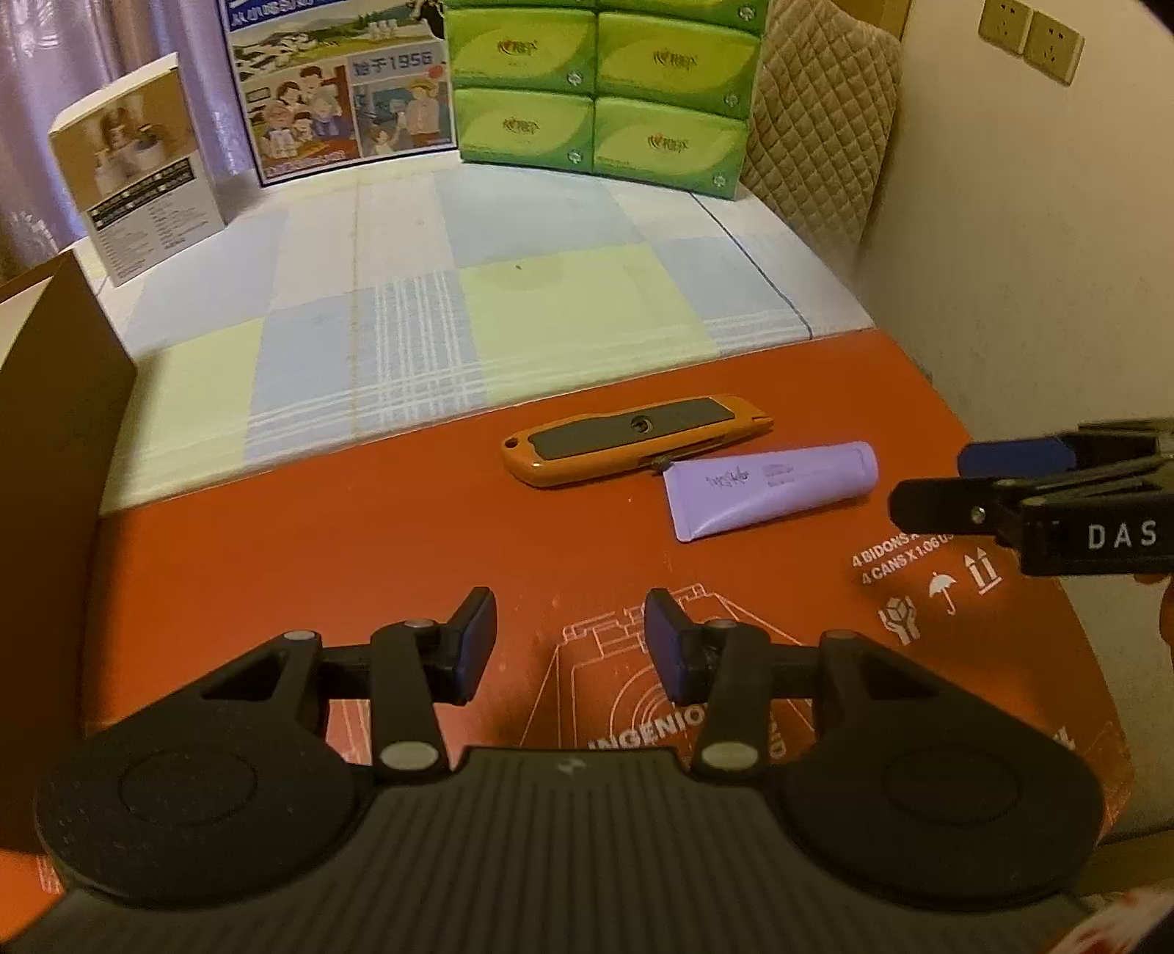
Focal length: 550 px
**Could you work out how the milk carton case at (x=338, y=89) must move to reach the lilac tube at (x=771, y=490), in terms of the camera's left/right, up/down and forward/back?
1: right by 323 millimeters / down by 375 millimeters / back by 146 millimeters 2: left by 323 millimeters / down by 375 millimeters / back by 146 millimeters 3: right by 323 millimeters / up by 375 millimeters / back by 146 millimeters 4: left by 323 millimeters / up by 375 millimeters / back by 146 millimeters**
1

**right or left: where does the small white box at (x=136, y=199) have to go to get to the milk carton case at (x=338, y=89)?
1: right 2: left**
1

**Seen from the camera, does the milk carton case at (x=338, y=89) appear farther or closer than the orange utility knife at (x=635, y=450)?
1: farther 2: closer**
1

**Where is the orange utility knife at (x=635, y=450) relative to the small white box at (x=136, y=199) in the image, left or right?
1: right 2: left**
1

**Hey, quick question: would the orange utility knife at (x=635, y=450) be too wide for the gripper if the fingers open to 20 millimeters?
1: No 2: Yes**
2

**Toward the orange utility knife at (x=635, y=450) in the image: is the small white box at (x=136, y=199) moved up or down?
1: down 2: up**
1

